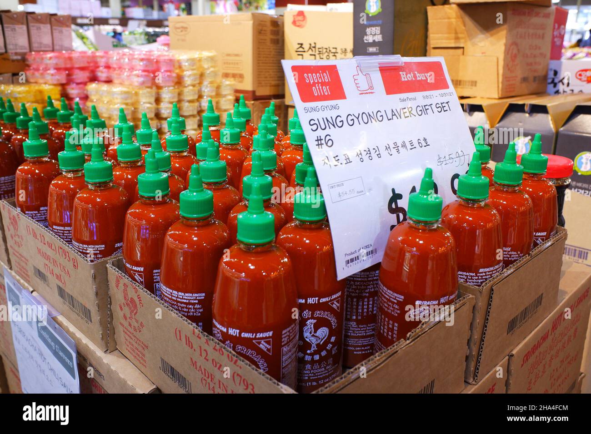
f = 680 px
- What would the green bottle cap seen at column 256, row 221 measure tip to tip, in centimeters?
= 6.2
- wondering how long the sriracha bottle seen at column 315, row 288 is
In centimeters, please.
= 24.2
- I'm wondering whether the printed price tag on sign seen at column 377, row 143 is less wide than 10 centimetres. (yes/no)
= no
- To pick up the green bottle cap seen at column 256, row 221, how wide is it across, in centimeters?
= 3.7
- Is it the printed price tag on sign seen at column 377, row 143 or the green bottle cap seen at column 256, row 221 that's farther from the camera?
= printed price tag on sign
